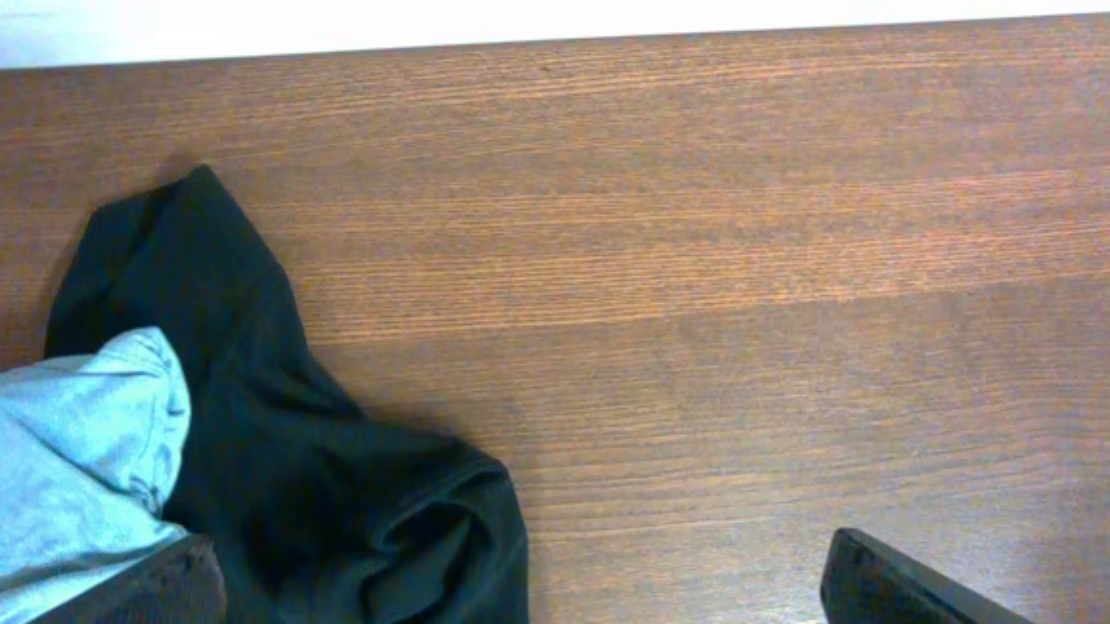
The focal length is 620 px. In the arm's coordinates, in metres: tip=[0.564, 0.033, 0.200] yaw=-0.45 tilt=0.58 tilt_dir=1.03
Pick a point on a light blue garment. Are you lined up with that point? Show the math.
Light blue garment: pixel (48, 448)
Spot straight below the gripper: (499, 471)
Gap right in the image ≈ -0.177 m
Gap up in the image ≈ 0.009 m
Image right, in the arm's axes = (cos(yaw), sin(yaw)) = (cos(-0.45), sin(-0.45)) = (0.900, -0.435)
Image up, in the arm's axes = (-sin(yaw), cos(yaw)) = (0.435, 0.900)
Move = gap right · image right + gap up · image up = -0.177 · (0.900, -0.435) + 0.009 · (0.435, 0.900) = (-0.155, 0.085) m
Goal = tip + move = (0.564, 0.033) + (-0.155, 0.085) = (0.409, 0.118) m
Distance to move = √((-0.155)² + 0.085²) = 0.177 m
Lined up (within 0.02 m)? 0.177 ≥ 0.02, so no
